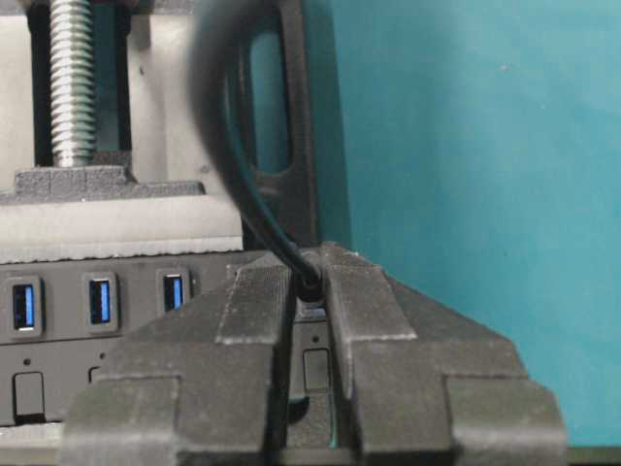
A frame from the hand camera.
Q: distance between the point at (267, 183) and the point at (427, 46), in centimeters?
About 9.1 cm
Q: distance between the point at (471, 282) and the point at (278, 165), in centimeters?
About 9.0 cm
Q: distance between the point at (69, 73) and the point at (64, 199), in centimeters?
About 4.3 cm
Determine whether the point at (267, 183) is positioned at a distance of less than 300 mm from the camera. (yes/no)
Yes
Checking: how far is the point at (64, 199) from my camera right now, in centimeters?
About 18.5 cm
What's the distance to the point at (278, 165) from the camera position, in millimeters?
About 248 mm
